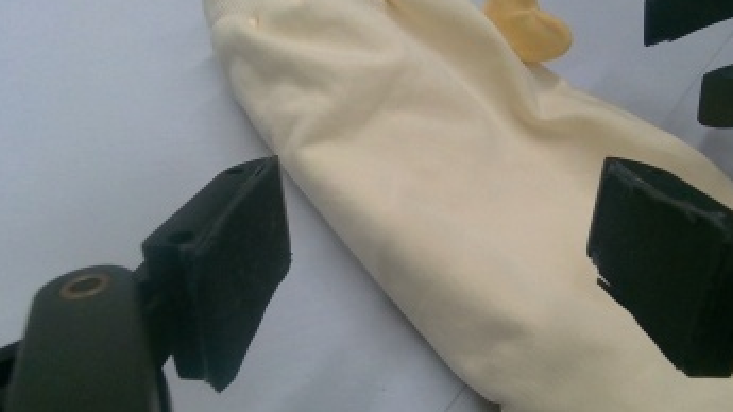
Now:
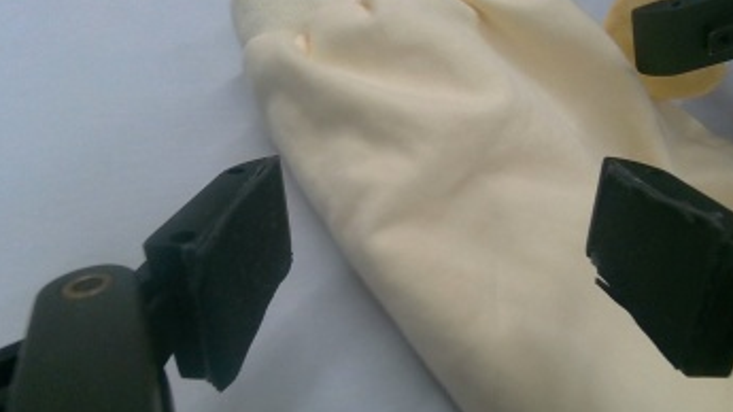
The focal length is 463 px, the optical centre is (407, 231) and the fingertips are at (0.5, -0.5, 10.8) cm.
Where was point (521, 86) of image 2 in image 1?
[417, 48]
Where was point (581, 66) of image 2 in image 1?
[467, 37]
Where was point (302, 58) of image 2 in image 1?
[253, 31]
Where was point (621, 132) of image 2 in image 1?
[498, 85]
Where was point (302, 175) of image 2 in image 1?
[254, 115]
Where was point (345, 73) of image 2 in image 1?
[284, 40]
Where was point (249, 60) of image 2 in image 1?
[215, 36]
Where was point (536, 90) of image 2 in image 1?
[428, 52]
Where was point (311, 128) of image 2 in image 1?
[261, 81]
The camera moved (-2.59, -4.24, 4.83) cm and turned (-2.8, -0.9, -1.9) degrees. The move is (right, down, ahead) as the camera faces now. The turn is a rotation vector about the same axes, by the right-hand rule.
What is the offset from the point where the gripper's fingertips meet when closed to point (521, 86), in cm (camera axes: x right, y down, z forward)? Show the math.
Same point in image 1: (417, 48)
Lens distortion: small
Corrected for the turn = (417, 48) rotated by (2.8, 0.9, 1.9) degrees = (431, 22)
Parallax in x = 431 - 521 = -90 px
Pixels from centre = 431 - 407 = 24 px
Depth = (focal length * move right - pixels from centre * move ahead) / parallax = (463 * (-2.59) - 24 * 4.83) / (-90) = (-1199.17 - 115.92) / (-90) = -1315.09 / (-90) = 14.6 cm
Right of the camera = (x - centre x) * depth / focal length = (521 - 407) * 14.6 / 463 = 3.6 cm
Down from the camera = (y - centre y) * depth / focal length = (86 - 231) * 14.6 / 463 = -4.6 cm
From the fingertips = (right, down, depth) - fingertips = (3.6, -4.6, 14.6) - (0.5, -0.5, 10.8) = (3.1, -4.1, 3.8) cm
Would the fingertips close on that exact spot? no
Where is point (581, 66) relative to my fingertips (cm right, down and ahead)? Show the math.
Same point in image 1: (467, 37)
Lens distortion: small
Corrected for the turn = (467, 37) rotated by (2.8, 0.9, 1.9) degrees = (483, 12)
Parallax in x = 483 - 581 = -98 px
Pixels from centre = 483 - 407 = 76 px
Depth = (focal length * move right - pixels from centre * move ahead) / parallax = (463 * (-2.59) - 76 * 4.83) / (-98) = (-1199.17 - 367.08) / (-98) = -1566.25 / (-98) = 16.0 cm
Right of the camera = (x - centre x) * depth / focal length = (581 - 407) * 16.0 / 463 = 6.0 cm
Down from the camera = (y - centre y) * depth / focal length = (66 - 231) * 16.0 / 463 = -5.7 cm
From the fingertips = (right, down, depth) - fingertips = (6.0, -5.7, 16.0) - (0.5, -0.5, 10.8) = (5.5, -5.2, 5.2) cm
Would the fingertips close on that exact spot? no
